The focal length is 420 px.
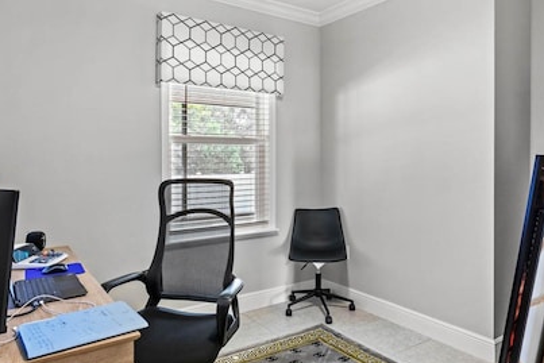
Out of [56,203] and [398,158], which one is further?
[398,158]

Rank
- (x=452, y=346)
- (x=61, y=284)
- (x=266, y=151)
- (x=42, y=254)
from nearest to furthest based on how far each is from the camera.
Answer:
(x=61, y=284), (x=42, y=254), (x=452, y=346), (x=266, y=151)

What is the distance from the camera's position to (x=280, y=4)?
351 cm

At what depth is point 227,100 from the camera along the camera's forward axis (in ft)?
11.1

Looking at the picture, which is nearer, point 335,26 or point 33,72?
point 33,72

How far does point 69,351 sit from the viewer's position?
1.19m

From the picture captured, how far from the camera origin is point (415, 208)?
3.10 metres

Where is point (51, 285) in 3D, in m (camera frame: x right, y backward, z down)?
(-0.92, -1.77, 0.43)

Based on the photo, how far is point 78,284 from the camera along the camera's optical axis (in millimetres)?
1789

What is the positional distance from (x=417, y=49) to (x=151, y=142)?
6.69ft

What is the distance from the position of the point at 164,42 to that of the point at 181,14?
29 centimetres

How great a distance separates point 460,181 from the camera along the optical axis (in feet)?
9.19

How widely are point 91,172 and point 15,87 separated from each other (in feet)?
2.21

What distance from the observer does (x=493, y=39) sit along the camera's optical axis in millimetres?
2567

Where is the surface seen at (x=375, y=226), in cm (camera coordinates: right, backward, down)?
(84, -341, 35)

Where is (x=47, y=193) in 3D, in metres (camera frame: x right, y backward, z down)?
(-1.40, -2.61, 0.07)

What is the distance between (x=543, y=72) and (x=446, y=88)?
0.63 metres

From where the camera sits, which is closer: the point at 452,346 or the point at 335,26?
the point at 452,346

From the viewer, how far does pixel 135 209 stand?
2.94m

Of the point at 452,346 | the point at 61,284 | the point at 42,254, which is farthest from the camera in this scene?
the point at 452,346

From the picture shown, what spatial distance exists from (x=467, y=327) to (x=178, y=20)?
2904mm

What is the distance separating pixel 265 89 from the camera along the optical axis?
3.46 metres

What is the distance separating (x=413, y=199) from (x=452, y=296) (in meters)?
0.70
